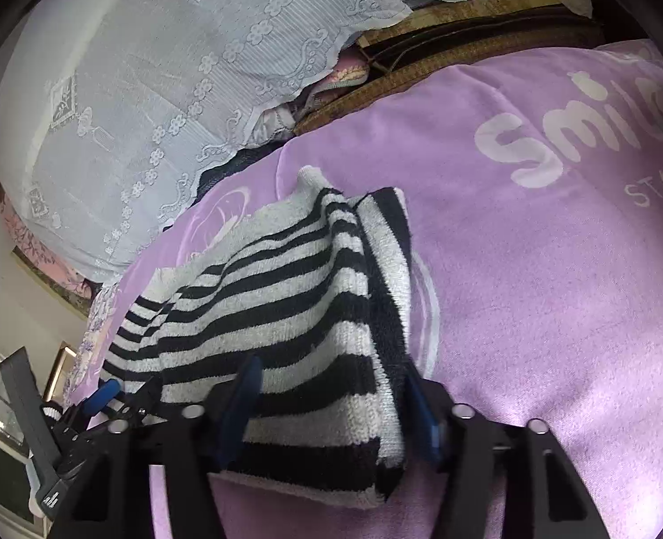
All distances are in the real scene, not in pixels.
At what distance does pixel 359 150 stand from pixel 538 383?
21.2 cm

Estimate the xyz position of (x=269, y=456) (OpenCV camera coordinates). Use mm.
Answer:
(-25, 73, 87)

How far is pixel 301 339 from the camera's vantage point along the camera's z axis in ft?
0.42

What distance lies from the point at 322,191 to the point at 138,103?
58.0 centimetres

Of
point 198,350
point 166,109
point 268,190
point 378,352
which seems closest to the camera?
point 378,352

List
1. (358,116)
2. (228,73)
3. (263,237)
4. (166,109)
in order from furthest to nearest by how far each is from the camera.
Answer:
1. (166,109)
2. (228,73)
3. (358,116)
4. (263,237)

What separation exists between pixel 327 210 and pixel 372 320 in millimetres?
90

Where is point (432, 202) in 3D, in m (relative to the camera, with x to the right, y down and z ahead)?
(0.060, -0.041, 0.154)

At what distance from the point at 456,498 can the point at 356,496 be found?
0.04 meters

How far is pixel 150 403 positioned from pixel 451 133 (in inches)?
11.65

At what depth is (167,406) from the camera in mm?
152

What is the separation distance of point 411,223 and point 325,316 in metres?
0.08

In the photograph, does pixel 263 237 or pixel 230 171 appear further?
pixel 230 171

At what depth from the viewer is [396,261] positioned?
12.7 centimetres

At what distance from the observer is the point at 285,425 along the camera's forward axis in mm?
94

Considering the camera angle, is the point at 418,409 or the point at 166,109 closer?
the point at 418,409

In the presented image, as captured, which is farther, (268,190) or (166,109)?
(166,109)

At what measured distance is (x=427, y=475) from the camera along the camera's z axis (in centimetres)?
7.1

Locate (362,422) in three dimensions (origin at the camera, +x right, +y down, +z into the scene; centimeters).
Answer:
(1.0, 4.7, 7.4)

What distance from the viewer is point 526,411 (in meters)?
0.07

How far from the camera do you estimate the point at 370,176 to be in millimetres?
198

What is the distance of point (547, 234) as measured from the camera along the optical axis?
0.324ft

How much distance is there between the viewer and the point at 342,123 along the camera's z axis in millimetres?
264
